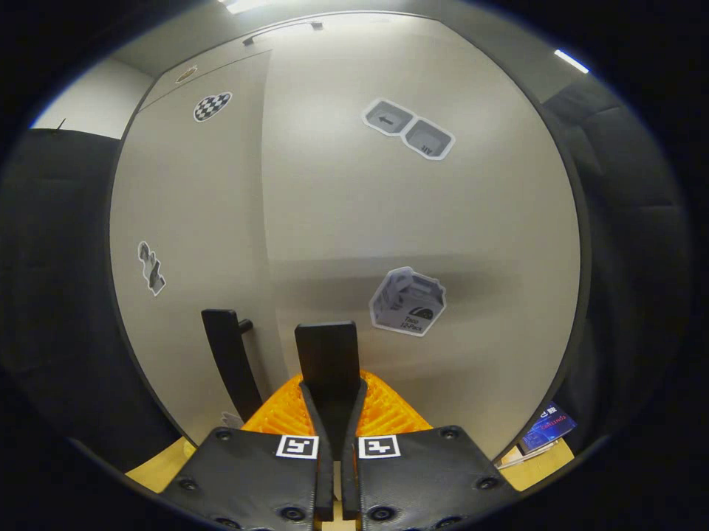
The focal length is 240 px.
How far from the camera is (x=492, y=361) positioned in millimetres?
153

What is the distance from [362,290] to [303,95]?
0.582ft

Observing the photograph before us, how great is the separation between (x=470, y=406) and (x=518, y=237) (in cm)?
16.6

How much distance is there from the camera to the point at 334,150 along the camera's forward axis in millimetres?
143

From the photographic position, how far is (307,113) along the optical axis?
0.140 m

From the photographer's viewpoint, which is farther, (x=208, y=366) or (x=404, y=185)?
(x=208, y=366)

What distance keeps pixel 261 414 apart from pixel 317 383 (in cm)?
3.9

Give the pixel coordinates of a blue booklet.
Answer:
(546, 428)

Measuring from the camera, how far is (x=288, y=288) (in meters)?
0.151

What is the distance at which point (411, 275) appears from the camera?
14.9cm

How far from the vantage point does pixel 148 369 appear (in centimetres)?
19.1

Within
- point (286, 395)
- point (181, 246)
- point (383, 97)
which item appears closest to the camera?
point (286, 395)

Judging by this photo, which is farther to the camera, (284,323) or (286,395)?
(284,323)

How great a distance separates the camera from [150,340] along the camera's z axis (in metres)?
0.183

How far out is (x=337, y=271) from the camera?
150 mm

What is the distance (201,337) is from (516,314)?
0.876 ft

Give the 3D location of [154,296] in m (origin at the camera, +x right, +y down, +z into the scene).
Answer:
(-0.201, 0.034, 0.175)

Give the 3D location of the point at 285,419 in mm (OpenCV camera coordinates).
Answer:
(-28, 76, 79)
